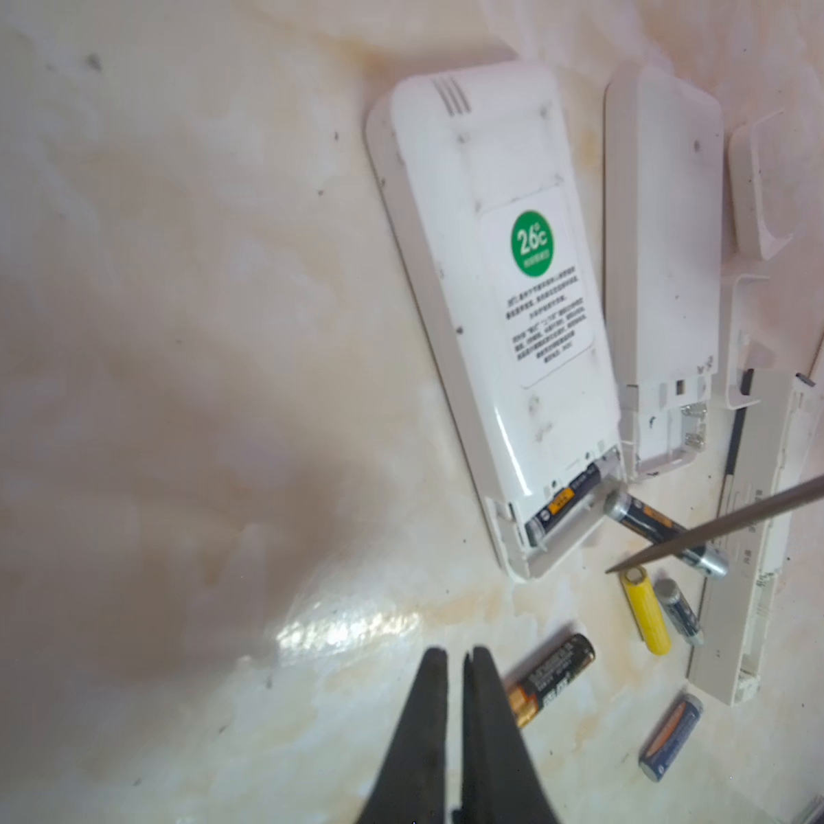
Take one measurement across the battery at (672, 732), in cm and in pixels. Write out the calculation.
Physical size: about 4.2 cm
Opposite edges: (646, 774), (695, 697)
Size in pixels = sqrt((695 - 646)^2 + (774 - 697)^2) = 91 px
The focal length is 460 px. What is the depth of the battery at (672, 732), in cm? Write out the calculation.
Depth = focal length * physical size / size in pixels = 460 * 4.2 / 91 = 21.2 cm
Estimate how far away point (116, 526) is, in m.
0.09
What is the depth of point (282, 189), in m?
0.10
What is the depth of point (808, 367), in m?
0.29
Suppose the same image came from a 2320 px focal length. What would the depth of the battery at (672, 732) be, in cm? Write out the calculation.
Depth = focal length * physical size / size in pixels = 2320 * 4.2 / 91 = 107.1 cm
